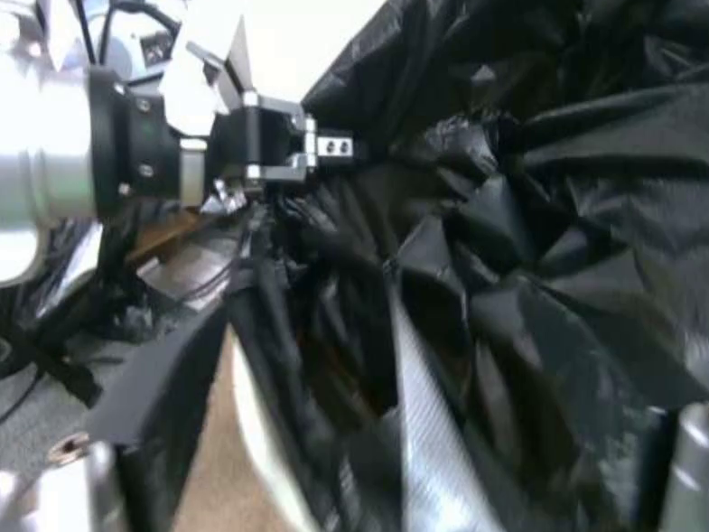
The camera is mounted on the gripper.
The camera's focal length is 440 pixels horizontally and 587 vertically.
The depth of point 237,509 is 59.5 cm.
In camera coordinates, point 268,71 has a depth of 77.3 cm.
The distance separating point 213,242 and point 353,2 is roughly 55.2 cm.
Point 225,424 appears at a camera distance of 69.1 cm.
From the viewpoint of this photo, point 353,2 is 60.7 cm away.
